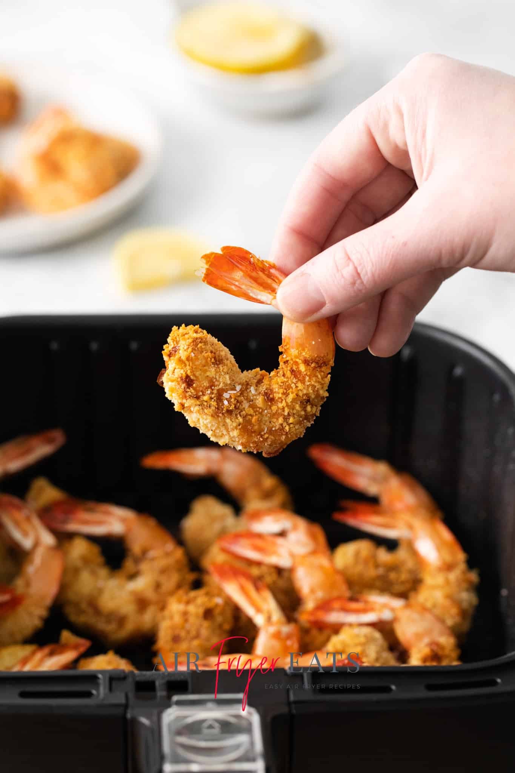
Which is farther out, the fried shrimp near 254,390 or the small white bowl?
The small white bowl
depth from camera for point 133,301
634 mm
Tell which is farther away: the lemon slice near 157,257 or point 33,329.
The lemon slice near 157,257
